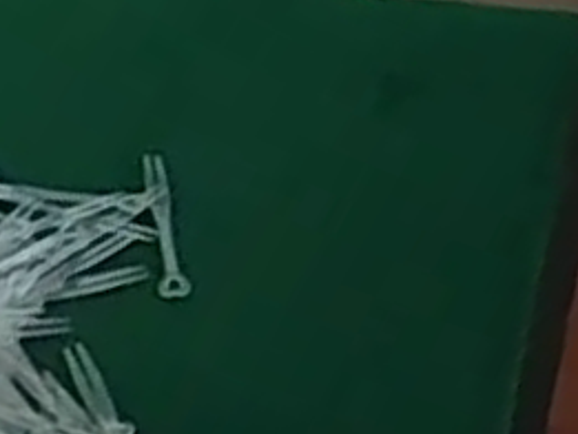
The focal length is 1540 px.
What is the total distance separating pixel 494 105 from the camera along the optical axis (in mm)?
676

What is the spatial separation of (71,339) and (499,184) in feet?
0.629

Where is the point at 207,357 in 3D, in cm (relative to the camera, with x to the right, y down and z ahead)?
(-3.1, 5.4, 59.0)

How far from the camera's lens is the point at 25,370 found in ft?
1.871

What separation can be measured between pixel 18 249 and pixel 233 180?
0.095 meters

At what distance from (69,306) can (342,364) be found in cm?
10.8

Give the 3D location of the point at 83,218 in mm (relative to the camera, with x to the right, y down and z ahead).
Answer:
(-85, 0, 640)

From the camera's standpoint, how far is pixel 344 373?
1.922 ft

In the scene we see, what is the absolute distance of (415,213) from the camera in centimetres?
64.3

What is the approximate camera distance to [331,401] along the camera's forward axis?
1.894 ft

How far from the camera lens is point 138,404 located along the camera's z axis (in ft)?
1.855

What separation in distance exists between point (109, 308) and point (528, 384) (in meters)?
0.164

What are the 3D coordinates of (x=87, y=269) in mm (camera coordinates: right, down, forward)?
(-80, 21, 615)

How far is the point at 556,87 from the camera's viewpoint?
0.675 metres

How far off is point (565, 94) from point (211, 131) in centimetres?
15.6

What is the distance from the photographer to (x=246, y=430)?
0.564m

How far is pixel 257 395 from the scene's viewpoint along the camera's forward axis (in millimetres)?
577
